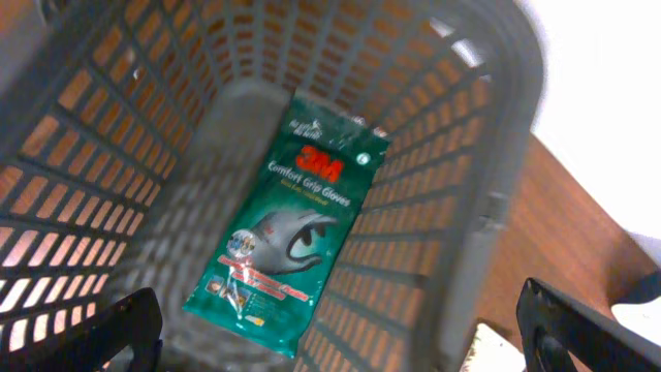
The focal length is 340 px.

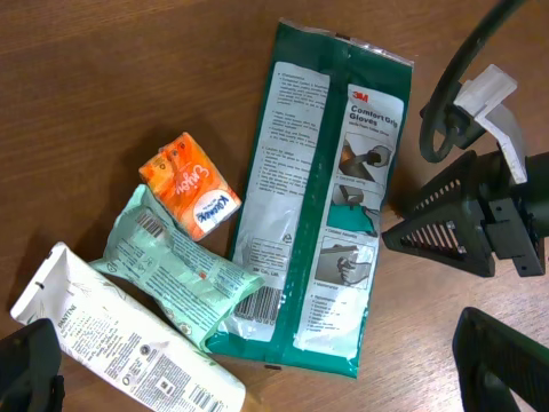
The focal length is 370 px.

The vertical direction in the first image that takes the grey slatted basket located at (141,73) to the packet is down.
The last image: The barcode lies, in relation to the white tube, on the right side of it in the image.
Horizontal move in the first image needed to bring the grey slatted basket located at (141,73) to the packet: right.
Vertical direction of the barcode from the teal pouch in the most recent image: down
